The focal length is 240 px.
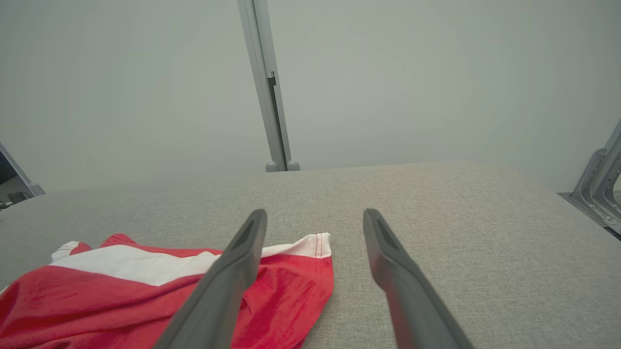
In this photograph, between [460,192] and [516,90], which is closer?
[460,192]

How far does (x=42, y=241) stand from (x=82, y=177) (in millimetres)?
747

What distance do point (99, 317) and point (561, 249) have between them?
0.443 metres

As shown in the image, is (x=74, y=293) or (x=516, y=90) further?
(x=516, y=90)

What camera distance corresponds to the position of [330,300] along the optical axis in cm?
21.6

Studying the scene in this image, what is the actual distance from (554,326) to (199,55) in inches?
32.61

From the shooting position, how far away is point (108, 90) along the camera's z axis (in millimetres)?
706

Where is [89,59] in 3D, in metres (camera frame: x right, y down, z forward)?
(-0.625, -0.383, 0.659)

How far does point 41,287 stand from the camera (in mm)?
182

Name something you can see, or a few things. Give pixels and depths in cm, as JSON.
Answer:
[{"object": "garment", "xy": [136, 301], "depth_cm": 19.5}]

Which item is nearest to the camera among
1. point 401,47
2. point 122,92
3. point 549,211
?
point 549,211

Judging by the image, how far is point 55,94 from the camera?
719mm

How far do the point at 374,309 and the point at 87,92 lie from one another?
3.221 feet

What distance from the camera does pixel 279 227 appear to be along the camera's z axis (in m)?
0.306

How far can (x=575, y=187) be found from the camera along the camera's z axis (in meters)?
0.773

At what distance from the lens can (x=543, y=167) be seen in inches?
29.20

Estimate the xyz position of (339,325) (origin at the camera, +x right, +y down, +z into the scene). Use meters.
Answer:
(0.025, 0.110, 0.198)

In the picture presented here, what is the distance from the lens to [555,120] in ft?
2.164
